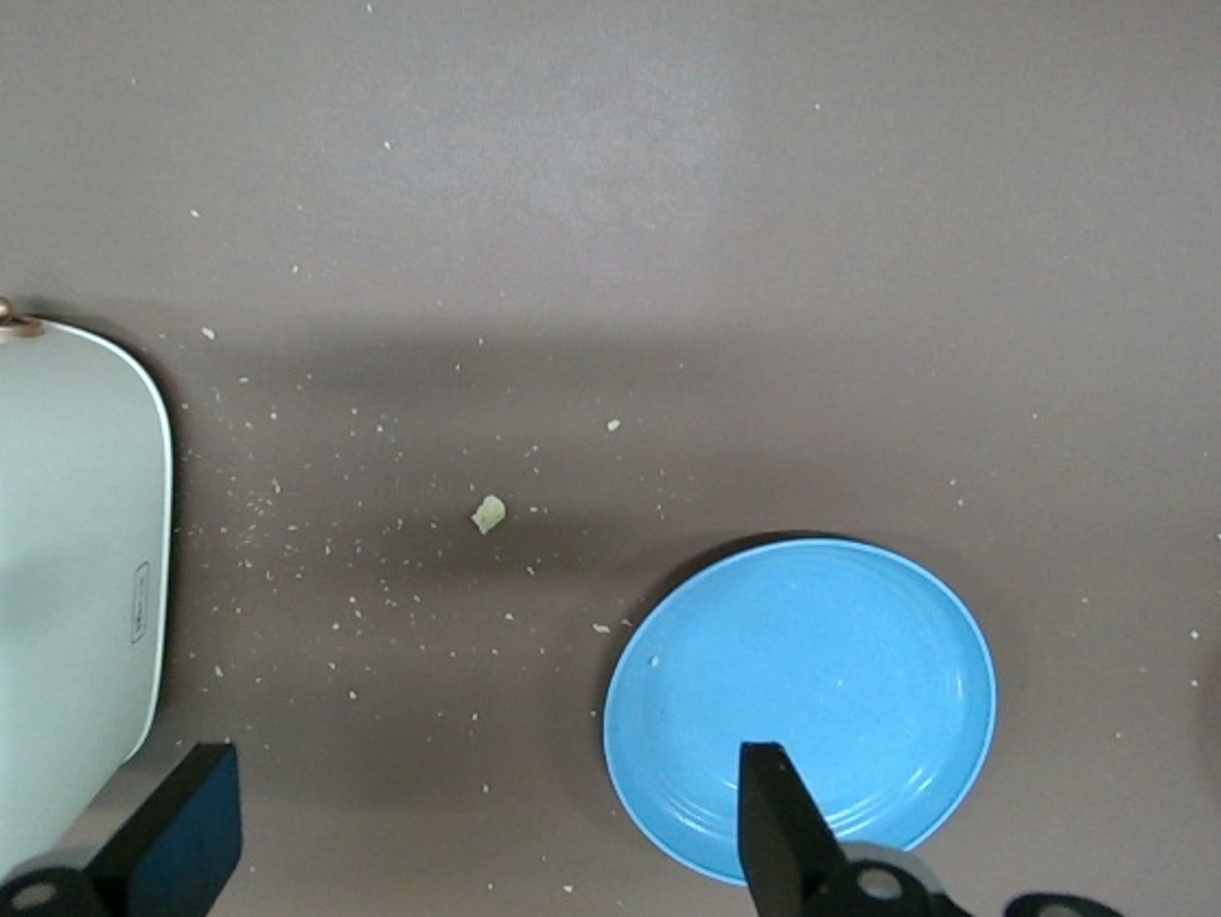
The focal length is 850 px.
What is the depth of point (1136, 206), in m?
0.390
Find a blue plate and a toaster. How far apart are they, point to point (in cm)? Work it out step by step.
Blue plate: at (828, 648), depth ≈ 43.4 cm
Toaster: at (5, 462), depth ≈ 27.9 cm
Difference across the image ≈ 33.9 cm
Depth difference = 43.4 - 27.9 = 15.5 cm
Straight-line distance = √(difference across the image² + depth difference²) = √(33.9² + 15.5²) = 37.3 cm
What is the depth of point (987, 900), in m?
0.480
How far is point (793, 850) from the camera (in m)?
0.115
